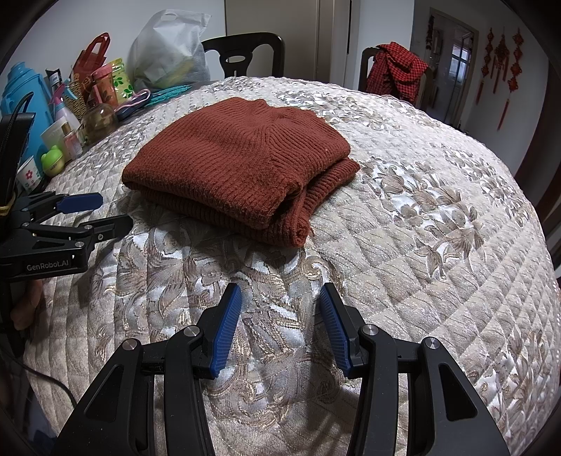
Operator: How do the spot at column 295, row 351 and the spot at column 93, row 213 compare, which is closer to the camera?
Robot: spot at column 295, row 351
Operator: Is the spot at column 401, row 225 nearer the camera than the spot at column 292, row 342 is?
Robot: No.
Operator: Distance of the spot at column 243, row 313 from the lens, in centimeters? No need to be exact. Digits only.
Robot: 12
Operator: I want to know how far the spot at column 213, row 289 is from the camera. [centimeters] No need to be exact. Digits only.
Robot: 13
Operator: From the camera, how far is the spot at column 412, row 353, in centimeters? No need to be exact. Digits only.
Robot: 7
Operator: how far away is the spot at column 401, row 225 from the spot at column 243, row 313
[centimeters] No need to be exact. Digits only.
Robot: 14
